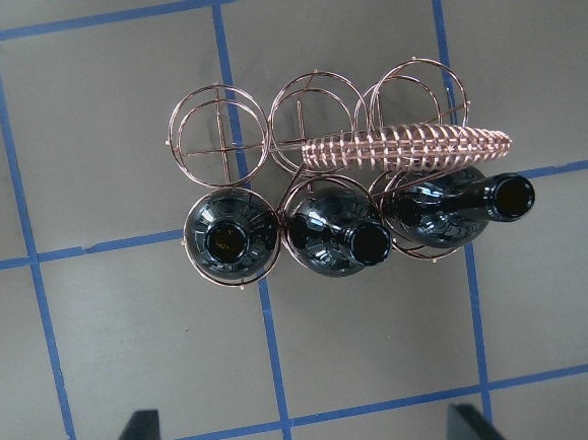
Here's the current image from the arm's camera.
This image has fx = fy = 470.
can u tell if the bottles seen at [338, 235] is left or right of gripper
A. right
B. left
A
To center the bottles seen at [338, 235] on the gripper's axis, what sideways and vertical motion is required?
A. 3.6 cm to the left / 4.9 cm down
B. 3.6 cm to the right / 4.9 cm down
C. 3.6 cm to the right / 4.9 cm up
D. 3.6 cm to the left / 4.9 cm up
C
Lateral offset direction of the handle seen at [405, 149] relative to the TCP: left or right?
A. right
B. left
A
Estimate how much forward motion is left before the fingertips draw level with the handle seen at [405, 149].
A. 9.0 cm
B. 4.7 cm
B
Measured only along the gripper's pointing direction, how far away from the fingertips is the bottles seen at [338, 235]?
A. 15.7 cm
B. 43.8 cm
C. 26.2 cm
A
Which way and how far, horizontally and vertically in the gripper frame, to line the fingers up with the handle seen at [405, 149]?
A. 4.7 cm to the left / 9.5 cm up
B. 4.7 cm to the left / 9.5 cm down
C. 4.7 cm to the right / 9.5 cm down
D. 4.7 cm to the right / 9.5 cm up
D
